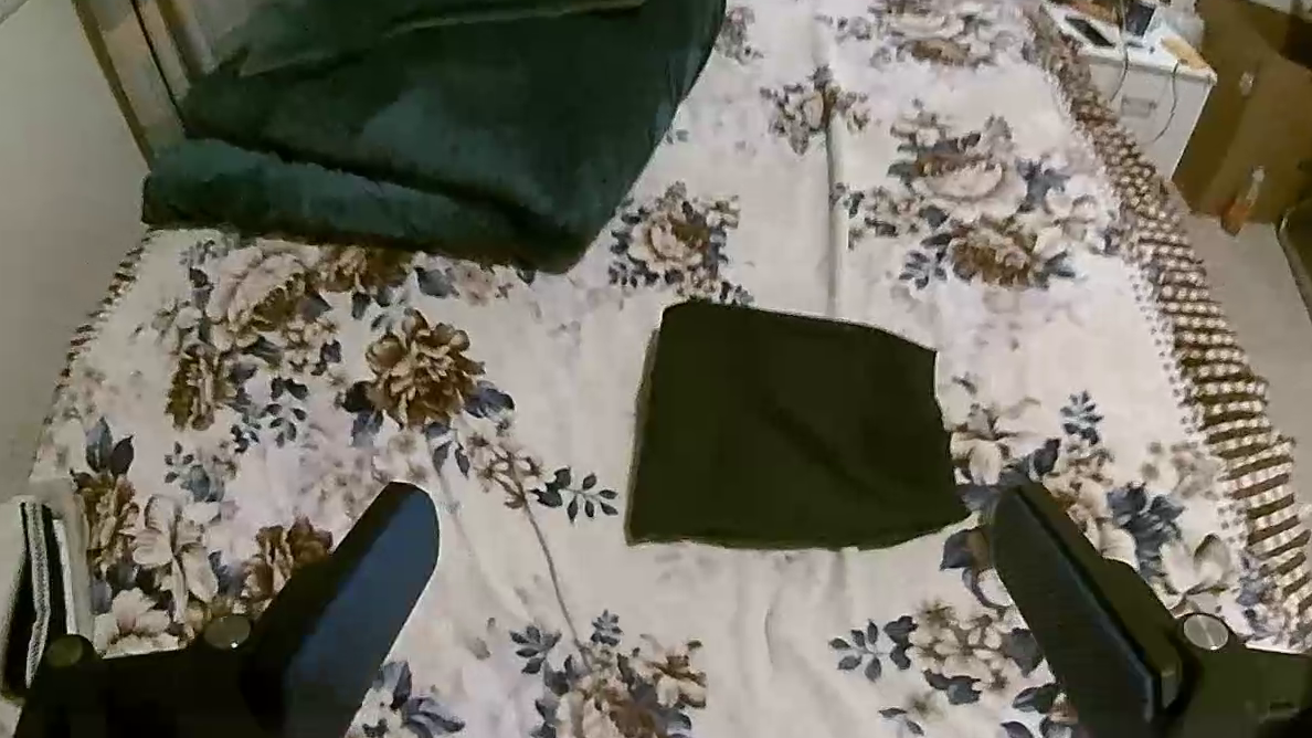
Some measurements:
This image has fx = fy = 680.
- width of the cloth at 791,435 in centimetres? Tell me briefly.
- 32.5 centimetres, roughly.
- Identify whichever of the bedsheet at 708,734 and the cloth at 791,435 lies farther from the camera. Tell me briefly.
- I'd go with the cloth.
